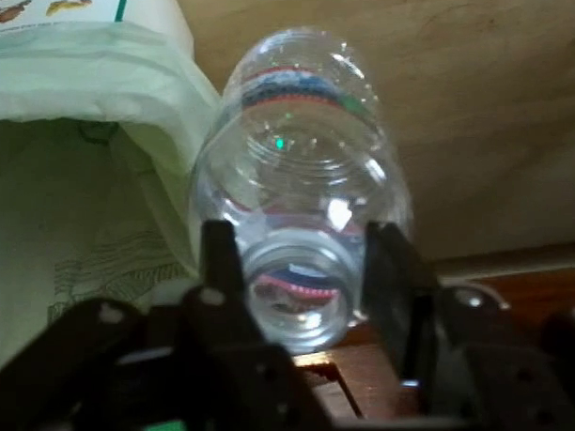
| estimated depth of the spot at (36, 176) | 0.475 m |
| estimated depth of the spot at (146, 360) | 0.116 m |
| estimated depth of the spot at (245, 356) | 0.102 m |
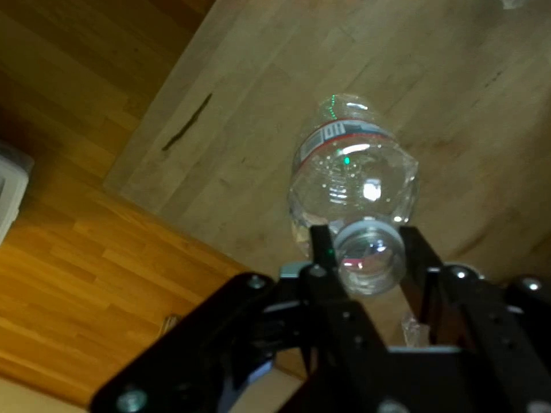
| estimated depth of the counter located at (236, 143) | 0.432 m |
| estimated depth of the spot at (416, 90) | 0.395 m |
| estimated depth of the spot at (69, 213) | 1.629 m |
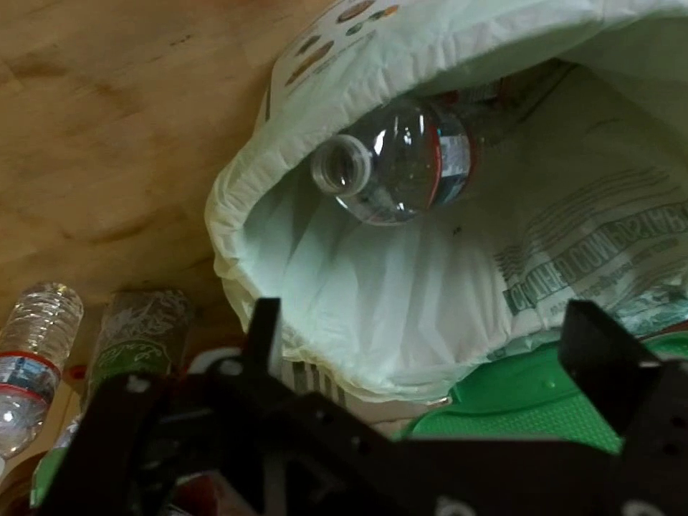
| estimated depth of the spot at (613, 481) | 0.076 m |
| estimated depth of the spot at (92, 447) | 0.088 m |
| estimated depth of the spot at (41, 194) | 0.468 m |
